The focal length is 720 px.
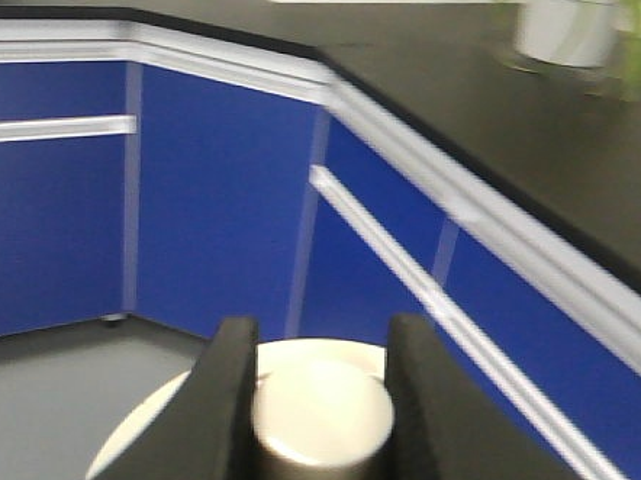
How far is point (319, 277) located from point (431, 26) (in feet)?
1.69

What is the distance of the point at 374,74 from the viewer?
1.03 m

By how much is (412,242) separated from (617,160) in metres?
0.28

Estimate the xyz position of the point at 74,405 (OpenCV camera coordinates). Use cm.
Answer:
(-48.2, 32.3, 143.6)

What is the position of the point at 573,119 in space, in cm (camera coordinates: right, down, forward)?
(33.5, -16.0, 95.1)

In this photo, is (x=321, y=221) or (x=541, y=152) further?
(x=321, y=221)

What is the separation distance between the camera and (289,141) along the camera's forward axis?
1.23 meters

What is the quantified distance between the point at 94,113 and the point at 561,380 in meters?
0.94

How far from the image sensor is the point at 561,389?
76.0 centimetres

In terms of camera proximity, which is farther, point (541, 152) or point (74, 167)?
point (74, 167)

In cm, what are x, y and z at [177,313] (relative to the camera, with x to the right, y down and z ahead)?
(-30.2, 15.5, 152.8)

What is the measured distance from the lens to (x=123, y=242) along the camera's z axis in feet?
4.86

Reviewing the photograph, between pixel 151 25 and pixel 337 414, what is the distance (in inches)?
48.16

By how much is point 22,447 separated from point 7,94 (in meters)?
0.64

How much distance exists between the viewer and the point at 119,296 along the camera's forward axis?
1.55 m

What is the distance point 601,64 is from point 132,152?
2.812 ft

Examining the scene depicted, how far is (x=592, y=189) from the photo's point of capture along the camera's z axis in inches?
29.93

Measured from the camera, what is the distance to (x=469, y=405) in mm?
92

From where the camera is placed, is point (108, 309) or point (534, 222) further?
point (108, 309)

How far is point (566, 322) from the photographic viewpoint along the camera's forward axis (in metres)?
0.74

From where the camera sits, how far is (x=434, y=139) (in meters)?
0.87

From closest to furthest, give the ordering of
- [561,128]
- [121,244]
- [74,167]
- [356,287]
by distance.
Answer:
[561,128], [356,287], [74,167], [121,244]

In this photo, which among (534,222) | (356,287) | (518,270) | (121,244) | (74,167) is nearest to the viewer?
(534,222)
